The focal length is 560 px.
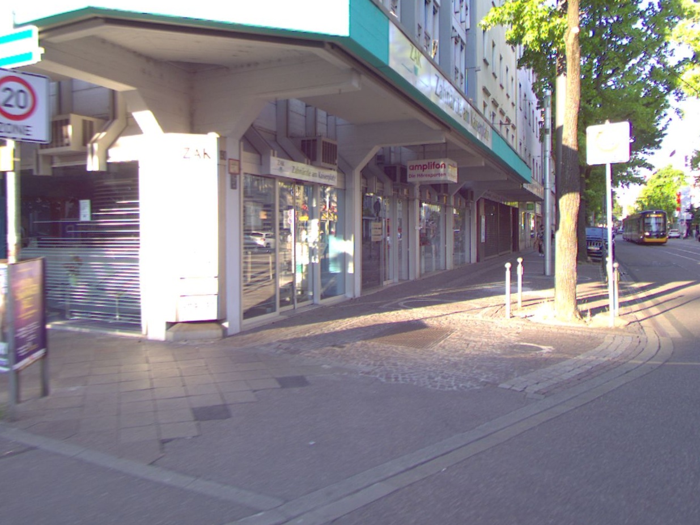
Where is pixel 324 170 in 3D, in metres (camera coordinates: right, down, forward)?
(-0.48, -1.65, 10.37)

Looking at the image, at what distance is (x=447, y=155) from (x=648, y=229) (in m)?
50.4

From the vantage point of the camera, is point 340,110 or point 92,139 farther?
point 340,110

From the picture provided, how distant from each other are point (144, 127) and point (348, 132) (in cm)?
543

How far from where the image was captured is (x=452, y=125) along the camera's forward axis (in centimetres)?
1109

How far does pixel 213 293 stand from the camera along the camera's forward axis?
7.42m

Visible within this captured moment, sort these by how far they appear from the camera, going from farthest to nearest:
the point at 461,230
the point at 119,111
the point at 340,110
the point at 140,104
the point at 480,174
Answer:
1. the point at 461,230
2. the point at 480,174
3. the point at 340,110
4. the point at 119,111
5. the point at 140,104

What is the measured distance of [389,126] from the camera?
37.5ft

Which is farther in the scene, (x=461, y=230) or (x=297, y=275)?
(x=461, y=230)

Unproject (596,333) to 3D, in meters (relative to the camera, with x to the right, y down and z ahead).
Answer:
(3.51, 0.97, 8.46)

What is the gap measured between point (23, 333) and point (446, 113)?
24.6 feet

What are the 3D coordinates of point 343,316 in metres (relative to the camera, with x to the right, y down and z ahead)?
(-0.12, 0.84, 9.14)

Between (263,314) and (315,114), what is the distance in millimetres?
4260

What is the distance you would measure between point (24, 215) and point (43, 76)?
12174 millimetres

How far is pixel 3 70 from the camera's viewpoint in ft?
14.9

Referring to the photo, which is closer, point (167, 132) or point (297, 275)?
point (167, 132)

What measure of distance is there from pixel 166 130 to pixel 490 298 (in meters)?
7.56

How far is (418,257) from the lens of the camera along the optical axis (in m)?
16.3

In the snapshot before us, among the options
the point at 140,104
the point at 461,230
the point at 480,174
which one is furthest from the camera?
the point at 461,230

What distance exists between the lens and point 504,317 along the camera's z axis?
31.7 feet

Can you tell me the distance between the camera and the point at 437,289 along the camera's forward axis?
13.5 meters

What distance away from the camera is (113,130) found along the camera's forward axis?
311 inches

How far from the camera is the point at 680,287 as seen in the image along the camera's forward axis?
15587mm
